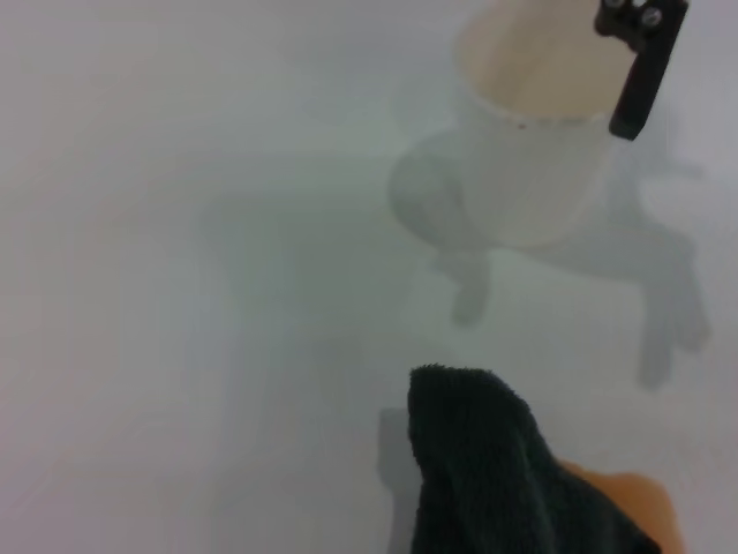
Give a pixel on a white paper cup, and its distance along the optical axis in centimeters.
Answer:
[537, 149], 23.5 centimeters

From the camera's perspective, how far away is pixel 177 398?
0.871 ft

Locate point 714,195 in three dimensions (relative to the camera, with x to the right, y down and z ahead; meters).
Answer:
(0.155, -0.037, 0.312)

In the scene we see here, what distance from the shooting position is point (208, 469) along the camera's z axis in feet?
0.819

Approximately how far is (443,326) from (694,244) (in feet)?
0.373

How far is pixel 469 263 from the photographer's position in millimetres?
296

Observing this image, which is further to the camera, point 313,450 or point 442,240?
point 442,240

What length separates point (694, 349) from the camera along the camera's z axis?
0.269 m

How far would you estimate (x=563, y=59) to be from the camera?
264 mm

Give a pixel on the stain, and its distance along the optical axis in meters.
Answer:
[632,503], 0.237 meters

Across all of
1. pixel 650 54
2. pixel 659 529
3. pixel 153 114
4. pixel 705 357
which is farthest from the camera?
pixel 153 114

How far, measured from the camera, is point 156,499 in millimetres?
244

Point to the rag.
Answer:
(491, 472)

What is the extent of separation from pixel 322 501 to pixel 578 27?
19.1 centimetres

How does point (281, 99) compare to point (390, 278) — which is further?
point (281, 99)

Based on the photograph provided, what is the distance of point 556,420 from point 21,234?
0.786ft

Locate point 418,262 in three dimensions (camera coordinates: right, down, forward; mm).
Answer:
(24, -7, 298)

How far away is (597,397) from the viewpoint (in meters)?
0.260

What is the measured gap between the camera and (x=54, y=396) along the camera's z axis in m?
0.269

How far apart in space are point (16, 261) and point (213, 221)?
8.5cm
